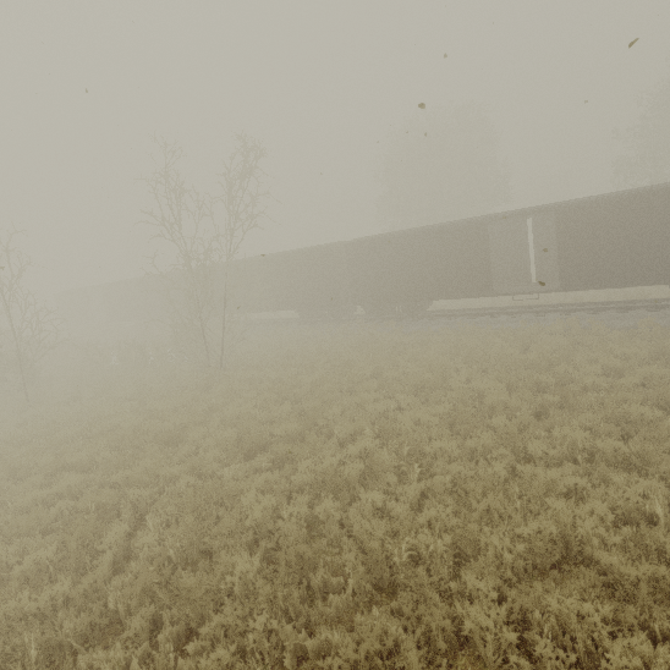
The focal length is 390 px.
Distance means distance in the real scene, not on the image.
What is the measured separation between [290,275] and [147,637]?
2124cm

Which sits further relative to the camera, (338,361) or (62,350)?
(62,350)

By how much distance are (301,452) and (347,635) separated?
4.32 metres

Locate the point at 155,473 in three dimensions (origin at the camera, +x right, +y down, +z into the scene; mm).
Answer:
(-3977, 3053, 8908)

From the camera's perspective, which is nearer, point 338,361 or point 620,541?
point 620,541

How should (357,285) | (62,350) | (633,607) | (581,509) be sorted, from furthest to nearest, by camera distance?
1. (62,350)
2. (357,285)
3. (581,509)
4. (633,607)

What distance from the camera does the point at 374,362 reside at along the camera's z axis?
1529 cm

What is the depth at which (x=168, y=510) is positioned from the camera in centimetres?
728

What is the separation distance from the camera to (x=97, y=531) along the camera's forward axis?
7.55m

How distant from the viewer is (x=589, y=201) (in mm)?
15485

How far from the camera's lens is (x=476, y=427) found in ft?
31.7

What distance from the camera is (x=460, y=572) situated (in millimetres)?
5214

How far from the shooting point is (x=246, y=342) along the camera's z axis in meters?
24.4

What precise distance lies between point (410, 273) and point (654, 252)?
10147mm

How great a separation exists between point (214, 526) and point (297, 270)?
19178 mm

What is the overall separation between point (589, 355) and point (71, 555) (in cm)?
1424

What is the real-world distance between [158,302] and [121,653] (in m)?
32.1

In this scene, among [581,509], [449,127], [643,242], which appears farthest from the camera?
[449,127]

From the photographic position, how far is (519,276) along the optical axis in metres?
20.8

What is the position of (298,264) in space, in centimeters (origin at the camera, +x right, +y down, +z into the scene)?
(-228, -449, 2447)

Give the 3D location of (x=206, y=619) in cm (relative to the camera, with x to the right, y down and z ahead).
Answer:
(-164, 359, 519)
